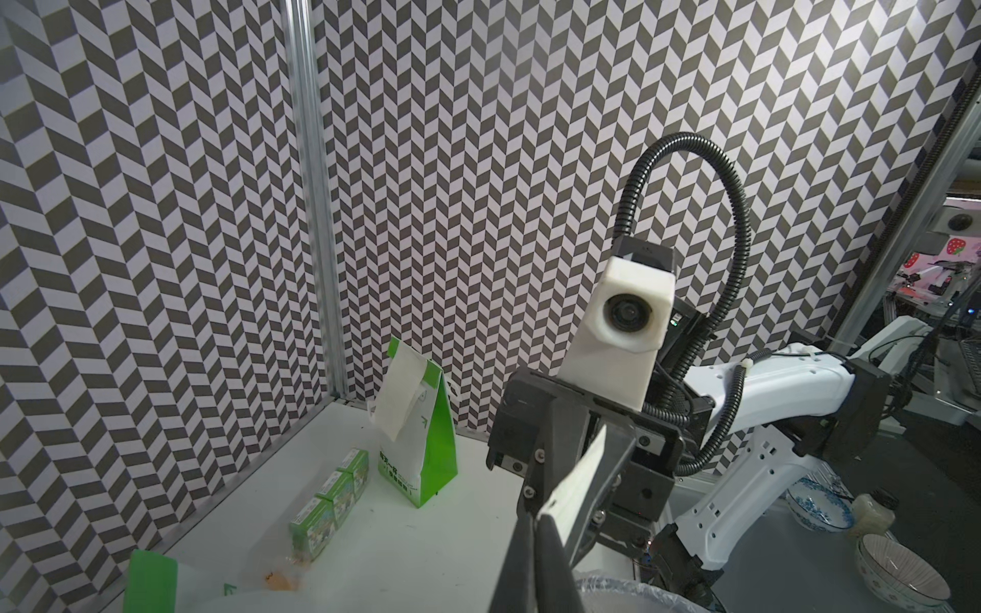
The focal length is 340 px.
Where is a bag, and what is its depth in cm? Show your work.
Position in the image: (414, 420)
Edges: (403, 343), (423, 504)
Apparent span = √((423 - 403)² + (504 - 343)²) = 162 px
True span ≈ 26.8 cm
Depth = focal length × true span / apparent span = 340 × 26.8 / 162 = 56.2 cm
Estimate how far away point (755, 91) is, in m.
0.499
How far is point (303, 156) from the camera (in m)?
0.596
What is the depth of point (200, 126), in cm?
44.0
